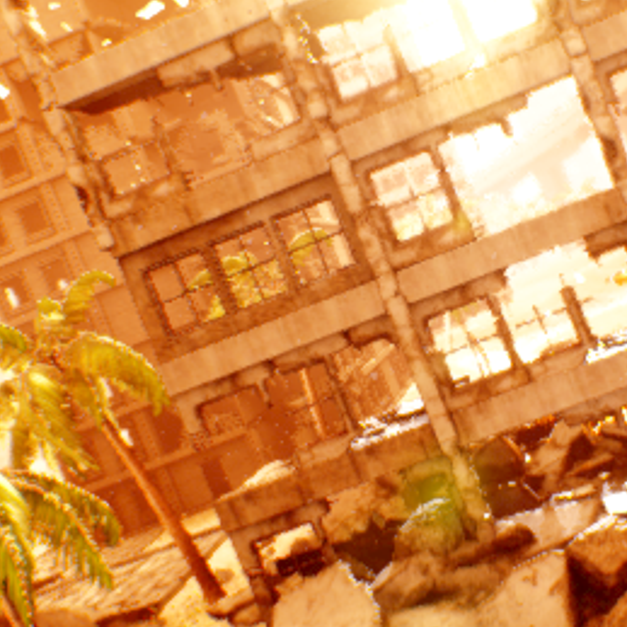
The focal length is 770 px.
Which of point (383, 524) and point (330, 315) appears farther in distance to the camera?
point (383, 524)

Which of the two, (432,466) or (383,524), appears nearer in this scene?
(432,466)

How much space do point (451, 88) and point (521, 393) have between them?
6.07 metres

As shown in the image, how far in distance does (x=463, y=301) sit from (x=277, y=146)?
15.7ft

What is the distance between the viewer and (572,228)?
14.2 metres

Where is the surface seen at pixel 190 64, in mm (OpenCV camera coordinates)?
(-2311, -4982, 15885)

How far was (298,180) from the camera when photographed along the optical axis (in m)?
15.5

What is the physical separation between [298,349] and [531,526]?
235 inches

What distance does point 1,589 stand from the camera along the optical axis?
1159 centimetres

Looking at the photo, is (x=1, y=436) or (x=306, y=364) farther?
(x=1, y=436)

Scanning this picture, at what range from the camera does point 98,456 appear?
4325 cm

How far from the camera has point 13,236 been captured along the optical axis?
142ft

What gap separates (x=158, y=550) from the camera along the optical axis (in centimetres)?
3360

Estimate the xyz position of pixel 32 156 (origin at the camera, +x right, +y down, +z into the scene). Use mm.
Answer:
(-13669, -8081, 42174)

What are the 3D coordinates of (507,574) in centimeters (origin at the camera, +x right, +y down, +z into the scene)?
(350, 463, 1358)

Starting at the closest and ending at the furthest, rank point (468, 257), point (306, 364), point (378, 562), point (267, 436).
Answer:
point (468, 257) < point (306, 364) < point (378, 562) < point (267, 436)

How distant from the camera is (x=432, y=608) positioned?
14077mm

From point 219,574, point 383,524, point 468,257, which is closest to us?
point 468,257

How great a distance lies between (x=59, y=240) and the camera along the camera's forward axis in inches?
1660

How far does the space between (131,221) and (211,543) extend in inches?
695

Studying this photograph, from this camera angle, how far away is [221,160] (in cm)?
3983

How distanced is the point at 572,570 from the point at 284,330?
23.2ft

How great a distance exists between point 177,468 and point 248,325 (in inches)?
1092
